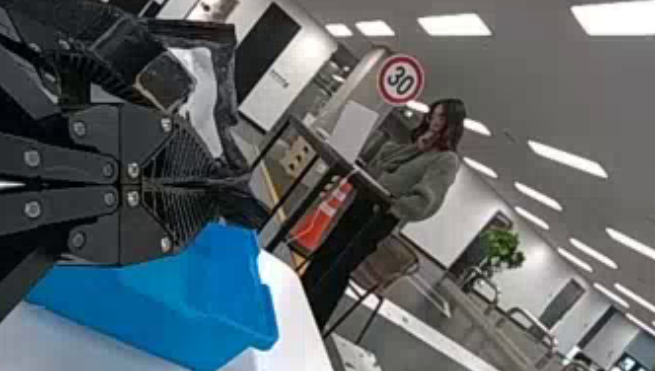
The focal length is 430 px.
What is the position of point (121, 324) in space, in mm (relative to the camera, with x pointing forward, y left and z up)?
(371, 174, -118)

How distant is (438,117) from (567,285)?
22.796 feet

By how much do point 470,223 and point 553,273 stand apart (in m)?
2.06

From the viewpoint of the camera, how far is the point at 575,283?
25.348 feet

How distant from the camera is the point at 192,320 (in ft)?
1.23

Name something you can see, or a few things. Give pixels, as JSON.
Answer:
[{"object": "packet", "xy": [225, 111]}]

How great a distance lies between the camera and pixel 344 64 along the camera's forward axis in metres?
7.20

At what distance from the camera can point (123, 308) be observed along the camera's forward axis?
362 millimetres

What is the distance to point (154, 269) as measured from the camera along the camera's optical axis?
499 mm

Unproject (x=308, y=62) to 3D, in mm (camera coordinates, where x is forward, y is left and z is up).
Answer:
(7002, 296, 2017)

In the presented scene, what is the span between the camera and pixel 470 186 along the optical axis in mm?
7178

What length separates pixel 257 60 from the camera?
22.286 feet

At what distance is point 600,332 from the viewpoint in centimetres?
758.2
